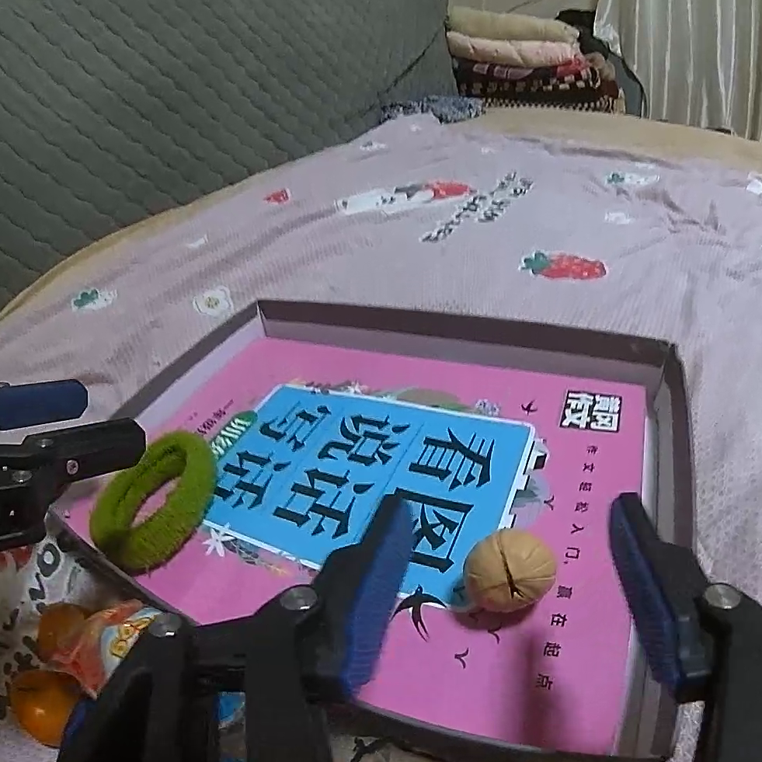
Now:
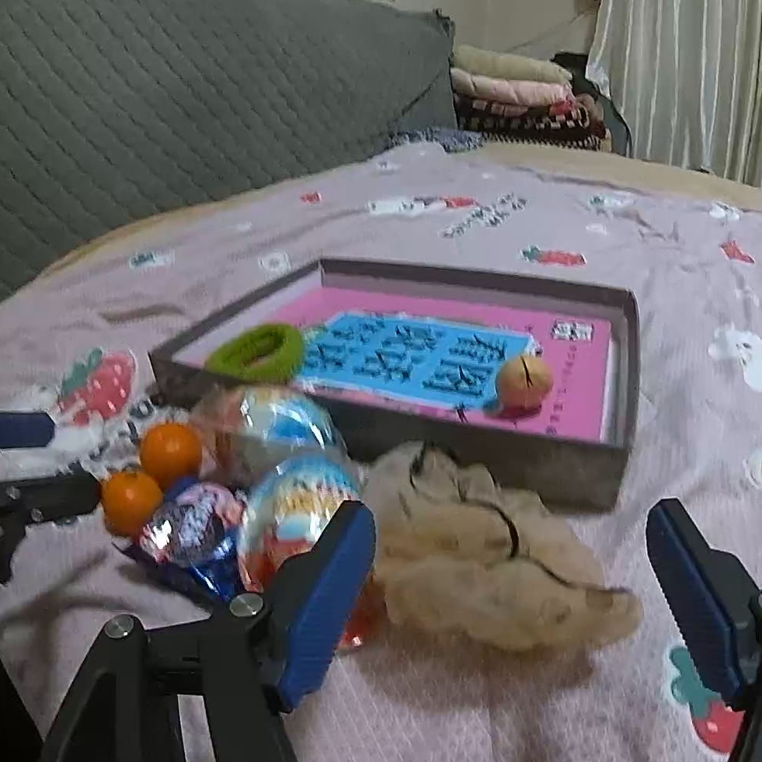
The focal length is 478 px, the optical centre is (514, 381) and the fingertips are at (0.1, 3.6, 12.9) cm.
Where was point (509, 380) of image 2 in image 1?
[480, 581]
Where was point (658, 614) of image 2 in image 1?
out of view
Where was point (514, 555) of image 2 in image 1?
out of view
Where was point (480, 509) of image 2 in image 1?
out of view
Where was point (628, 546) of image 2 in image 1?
out of view
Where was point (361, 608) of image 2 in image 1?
out of view
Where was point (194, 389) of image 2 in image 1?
[83, 551]
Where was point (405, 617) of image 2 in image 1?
out of view
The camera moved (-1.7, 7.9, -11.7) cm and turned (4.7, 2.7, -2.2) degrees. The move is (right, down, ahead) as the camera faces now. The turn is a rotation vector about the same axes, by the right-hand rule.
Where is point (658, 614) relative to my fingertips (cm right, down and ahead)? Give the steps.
Match in image 1: out of view, so can't triangulate
Depth by eye ≈ 16.4 cm
Right of the camera ≈ 5.6 cm
Down from the camera ≈ 9.0 cm
Offset = (right, down, depth) - fingertips = (5.6, 9.0, 16.4) - (0.1, 3.6, 12.9) = (5.5, 5.4, 3.5) cm
Between the fingers? no
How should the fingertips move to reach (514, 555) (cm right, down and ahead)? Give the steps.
Match in image 1: out of view, so can't triangulate
Depth by eye ≈ 14.2 cm
Right of the camera ≈ 0.0 cm
Down from the camera ≈ 5.4 cm
Offset = (right, down, depth) - fingertips = (0.0, 5.4, 14.2) - (0.1, 3.6, 12.9) = (-0.1, 1.8, 1.3) cm
Between the fingers? no
